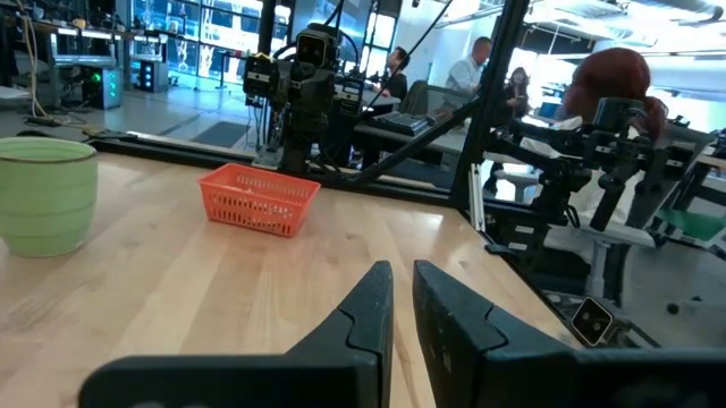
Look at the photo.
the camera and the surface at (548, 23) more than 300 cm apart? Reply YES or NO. YES.
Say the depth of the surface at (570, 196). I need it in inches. 32.9
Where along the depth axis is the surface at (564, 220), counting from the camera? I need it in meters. 0.842
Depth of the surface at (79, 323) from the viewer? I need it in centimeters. 29.3
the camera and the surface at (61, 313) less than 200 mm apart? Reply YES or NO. NO.
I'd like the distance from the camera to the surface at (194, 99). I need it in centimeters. 466.6
